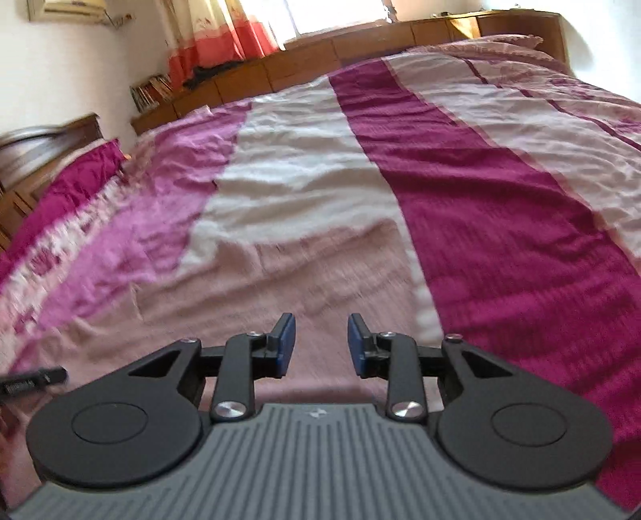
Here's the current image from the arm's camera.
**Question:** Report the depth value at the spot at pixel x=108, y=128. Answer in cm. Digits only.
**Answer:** 172

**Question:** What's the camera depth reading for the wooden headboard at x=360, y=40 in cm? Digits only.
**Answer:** 183

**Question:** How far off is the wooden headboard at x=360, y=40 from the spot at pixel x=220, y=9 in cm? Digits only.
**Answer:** 119

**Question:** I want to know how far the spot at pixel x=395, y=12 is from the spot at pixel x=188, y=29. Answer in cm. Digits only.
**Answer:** 170

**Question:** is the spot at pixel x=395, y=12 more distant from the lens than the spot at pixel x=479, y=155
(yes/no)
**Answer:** yes

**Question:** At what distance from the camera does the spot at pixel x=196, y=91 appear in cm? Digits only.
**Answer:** 194

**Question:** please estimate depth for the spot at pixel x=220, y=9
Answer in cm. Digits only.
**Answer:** 174

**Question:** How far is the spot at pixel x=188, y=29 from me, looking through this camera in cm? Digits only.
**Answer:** 178

